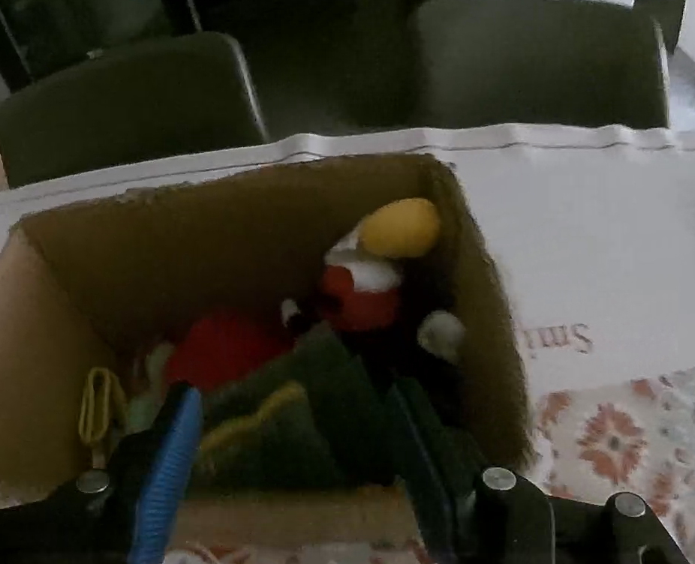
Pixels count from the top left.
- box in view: yes
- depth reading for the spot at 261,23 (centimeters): 128
